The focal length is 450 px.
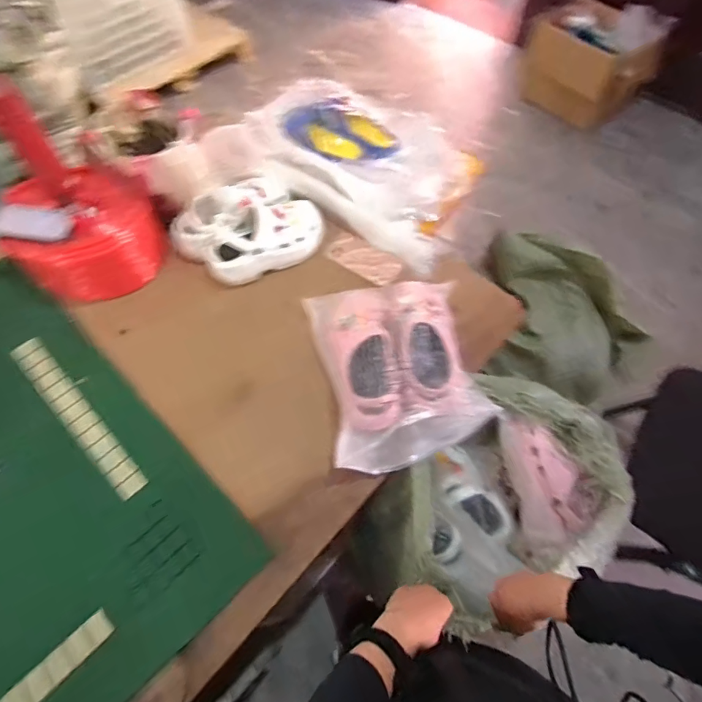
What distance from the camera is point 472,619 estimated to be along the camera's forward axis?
24.14 inches

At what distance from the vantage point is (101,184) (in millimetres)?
851

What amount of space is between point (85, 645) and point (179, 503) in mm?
213

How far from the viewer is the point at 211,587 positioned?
694mm

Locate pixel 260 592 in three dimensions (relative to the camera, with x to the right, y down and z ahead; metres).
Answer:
(-0.142, 0.381, 0.706)

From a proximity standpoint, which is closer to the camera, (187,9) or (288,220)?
(288,220)

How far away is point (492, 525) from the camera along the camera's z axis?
0.831 meters

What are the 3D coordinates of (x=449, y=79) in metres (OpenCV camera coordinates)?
(0.483, -1.332, 2.202)

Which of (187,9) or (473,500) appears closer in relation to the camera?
(473,500)

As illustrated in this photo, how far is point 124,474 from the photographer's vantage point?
2.426ft

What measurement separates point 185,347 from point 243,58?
1.768 metres

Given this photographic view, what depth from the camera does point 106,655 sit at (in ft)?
2.069

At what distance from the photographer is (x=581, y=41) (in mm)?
1768

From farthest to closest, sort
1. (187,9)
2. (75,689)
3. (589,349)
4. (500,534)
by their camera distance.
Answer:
(187,9), (589,349), (500,534), (75,689)

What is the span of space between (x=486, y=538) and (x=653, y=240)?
1.588m

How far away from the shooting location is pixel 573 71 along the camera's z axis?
1809mm

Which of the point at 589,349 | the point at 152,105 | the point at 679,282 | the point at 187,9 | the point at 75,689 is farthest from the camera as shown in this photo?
the point at 187,9

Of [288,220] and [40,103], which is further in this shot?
[40,103]

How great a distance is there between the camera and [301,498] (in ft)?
2.538

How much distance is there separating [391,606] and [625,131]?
6.215 feet

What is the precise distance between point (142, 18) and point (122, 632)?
2261mm

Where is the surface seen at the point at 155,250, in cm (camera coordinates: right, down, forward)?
(-41.4, -21.3, 94.8)

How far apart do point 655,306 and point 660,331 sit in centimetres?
10.7
